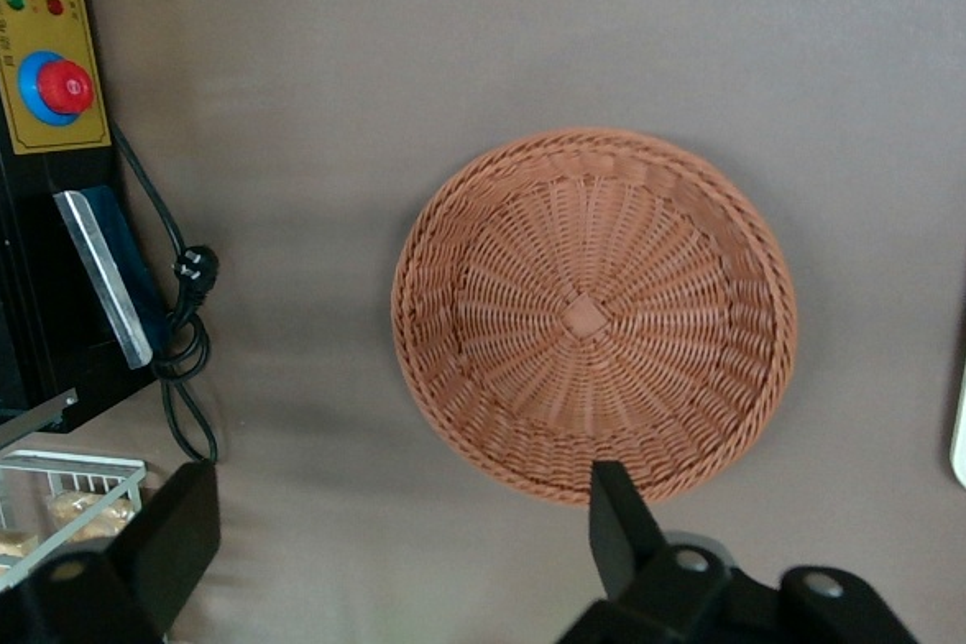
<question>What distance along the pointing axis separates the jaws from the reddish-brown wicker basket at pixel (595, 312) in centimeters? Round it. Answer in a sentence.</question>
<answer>Looking down the gripper's axis, the fingertips are behind the reddish-brown wicker basket at pixel (595, 312) by 34 centimeters.</answer>
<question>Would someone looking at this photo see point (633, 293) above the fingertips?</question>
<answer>Yes.</answer>
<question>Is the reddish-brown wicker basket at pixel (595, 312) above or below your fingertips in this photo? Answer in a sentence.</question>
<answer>The reddish-brown wicker basket at pixel (595, 312) appears above the fingertips in the photo.</answer>
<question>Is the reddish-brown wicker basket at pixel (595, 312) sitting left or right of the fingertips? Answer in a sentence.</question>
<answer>To bring the tool in line with the reddish-brown wicker basket at pixel (595, 312), nudge it right.</answer>
